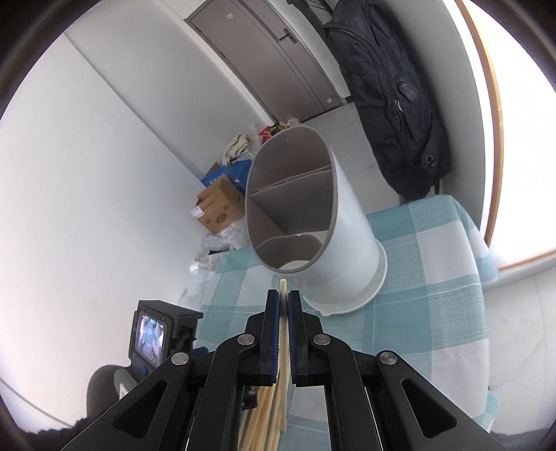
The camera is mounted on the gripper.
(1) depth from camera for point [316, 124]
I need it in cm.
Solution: 194.8cm
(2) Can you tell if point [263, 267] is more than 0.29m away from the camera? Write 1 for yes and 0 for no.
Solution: 1
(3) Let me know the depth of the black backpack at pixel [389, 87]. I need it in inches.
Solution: 9.6in
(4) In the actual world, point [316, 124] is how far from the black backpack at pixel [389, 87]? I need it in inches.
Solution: 77.2in
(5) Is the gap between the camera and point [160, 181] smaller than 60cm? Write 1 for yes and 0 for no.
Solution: 0
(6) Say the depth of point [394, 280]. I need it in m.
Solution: 0.218m
